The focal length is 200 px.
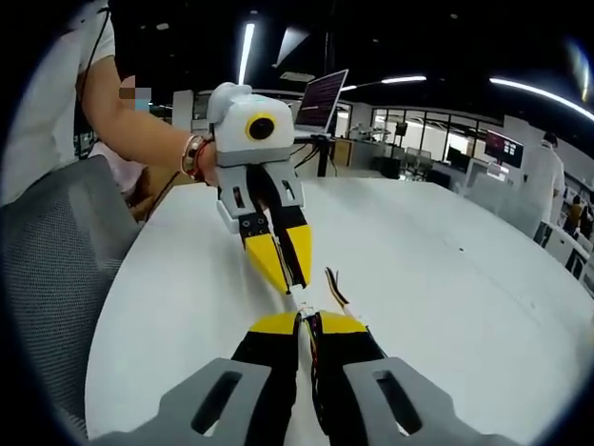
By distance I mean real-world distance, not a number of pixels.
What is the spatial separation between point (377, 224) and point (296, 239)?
0.277 meters

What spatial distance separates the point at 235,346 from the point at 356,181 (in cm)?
66.1

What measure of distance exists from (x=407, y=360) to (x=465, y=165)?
5.069 metres

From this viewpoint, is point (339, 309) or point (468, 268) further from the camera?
point (468, 268)

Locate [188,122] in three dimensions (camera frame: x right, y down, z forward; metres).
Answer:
(-3.348, -3.080, 4.991)

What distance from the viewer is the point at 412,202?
54.5 centimetres

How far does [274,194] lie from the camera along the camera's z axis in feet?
0.612

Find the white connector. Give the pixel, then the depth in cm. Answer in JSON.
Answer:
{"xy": [301, 307], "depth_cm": 13.1}

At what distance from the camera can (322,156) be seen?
0.798 m

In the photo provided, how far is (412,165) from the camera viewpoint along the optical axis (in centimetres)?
440.5

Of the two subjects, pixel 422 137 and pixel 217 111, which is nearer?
pixel 217 111

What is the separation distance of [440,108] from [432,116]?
39.0cm

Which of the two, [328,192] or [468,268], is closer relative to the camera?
[468,268]

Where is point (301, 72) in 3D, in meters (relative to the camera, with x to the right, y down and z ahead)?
(0.073, -3.997, 4.281)

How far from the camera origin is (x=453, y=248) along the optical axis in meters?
0.312

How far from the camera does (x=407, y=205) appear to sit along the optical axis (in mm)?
515

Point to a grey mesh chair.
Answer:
(44, 278)

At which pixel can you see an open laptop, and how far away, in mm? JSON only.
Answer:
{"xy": [322, 101], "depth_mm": 633}

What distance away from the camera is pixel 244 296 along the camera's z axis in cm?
20.2

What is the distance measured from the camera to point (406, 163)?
14.700 feet
